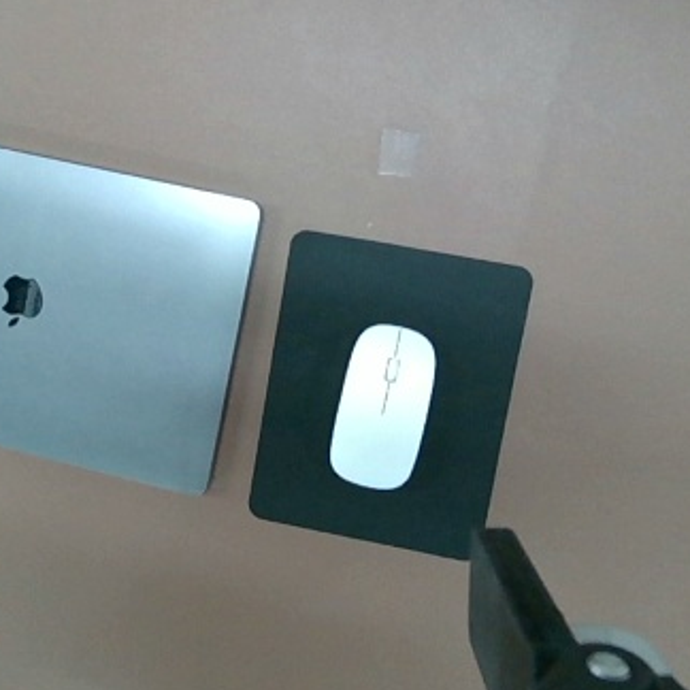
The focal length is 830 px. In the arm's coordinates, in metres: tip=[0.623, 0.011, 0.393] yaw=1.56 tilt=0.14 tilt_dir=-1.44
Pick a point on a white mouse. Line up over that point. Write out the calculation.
White mouse: at (390, 373)
Where the gripper would land: (347, 263)
Gap right in the picture ≈ 0.029 m
Gap up in the picture ≈ -0.075 m
Picture right, in the arm's axes = (cos(yaw), sin(yaw)) = (cos(1.56), sin(1.56)) = (0.011, 1.000)
Picture up, in the arm's axes = (-sin(yaw), cos(yaw)) = (-1.000, 0.011)
Move = gap right × picture right + gap up × picture up = 0.029 × (0.011, 1.000) + (-0.075) × (-1.000, 0.011) = (0.075, 0.028) m
Target = tip + move = (0.623, 0.011) + (0.075, 0.028) = (0.698, 0.039) m
Distance to move = √(0.075² + 0.028²) = 0.080 m
Lined up already (within 0.02 m)? 0.080 ≥ 0.02, so no
